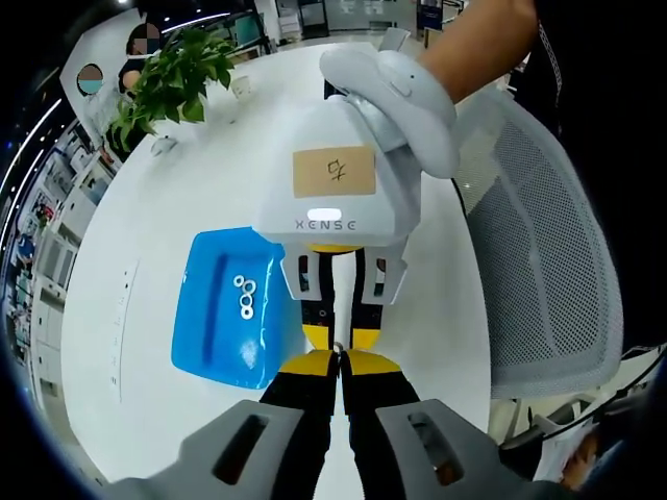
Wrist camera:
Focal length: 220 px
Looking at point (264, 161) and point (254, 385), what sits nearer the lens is point (254, 385).
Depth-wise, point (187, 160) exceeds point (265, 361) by 256 mm.
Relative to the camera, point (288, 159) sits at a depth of 66 mm.
